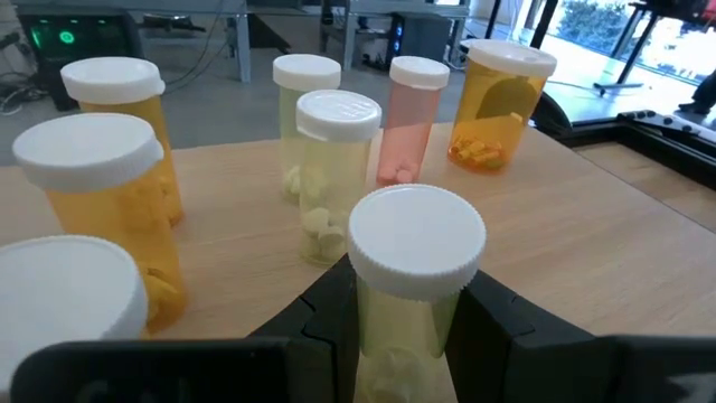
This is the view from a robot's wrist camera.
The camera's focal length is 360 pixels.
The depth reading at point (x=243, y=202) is 0.169 m.
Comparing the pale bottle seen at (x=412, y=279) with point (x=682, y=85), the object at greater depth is point (x=682, y=85).
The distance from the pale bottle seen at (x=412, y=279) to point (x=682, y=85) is 4.317 m.
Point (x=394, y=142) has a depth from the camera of 0.183 m.
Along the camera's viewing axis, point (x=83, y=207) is 0.081 m out.
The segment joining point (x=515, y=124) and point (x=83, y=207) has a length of 0.197 m.
